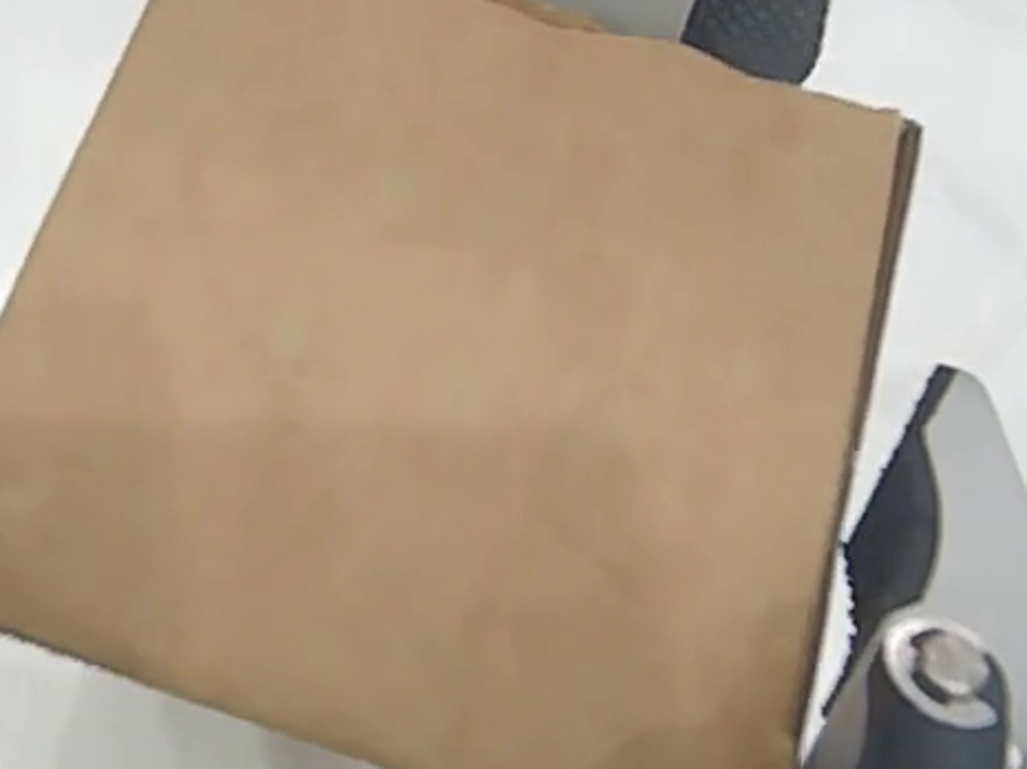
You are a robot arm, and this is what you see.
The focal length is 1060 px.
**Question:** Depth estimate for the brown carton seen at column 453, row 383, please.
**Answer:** The camera is 0.099 m from the brown carton seen at column 453, row 383.

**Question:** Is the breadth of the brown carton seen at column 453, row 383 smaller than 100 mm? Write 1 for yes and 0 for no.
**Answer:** 1

